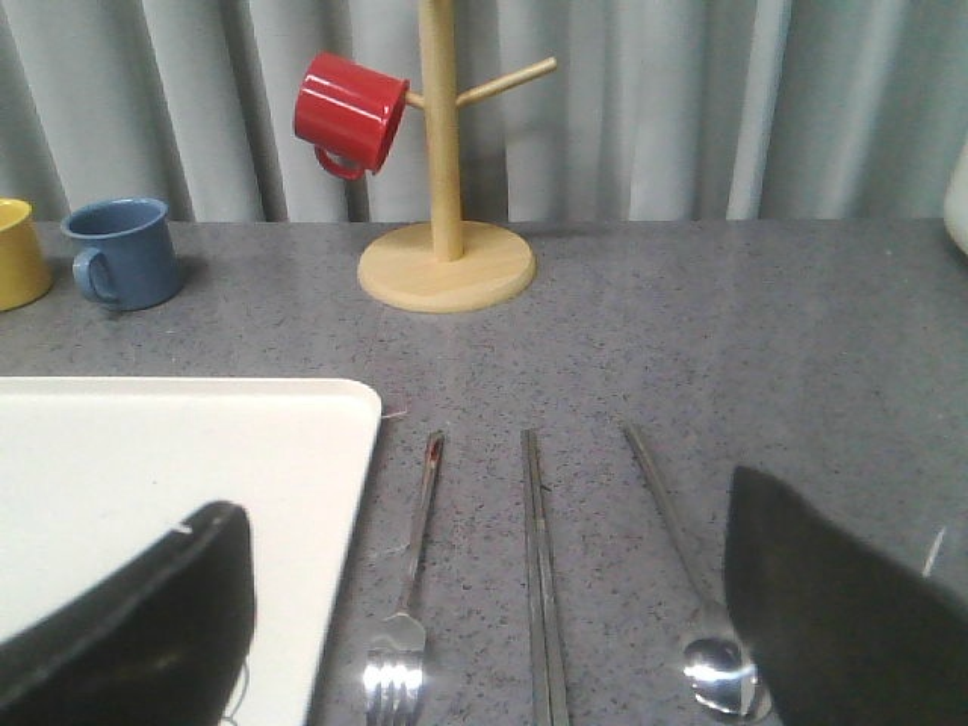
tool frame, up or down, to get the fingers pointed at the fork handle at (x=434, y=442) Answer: down
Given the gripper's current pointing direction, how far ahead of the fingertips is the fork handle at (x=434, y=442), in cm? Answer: 29.9
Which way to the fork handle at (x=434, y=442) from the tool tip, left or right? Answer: left
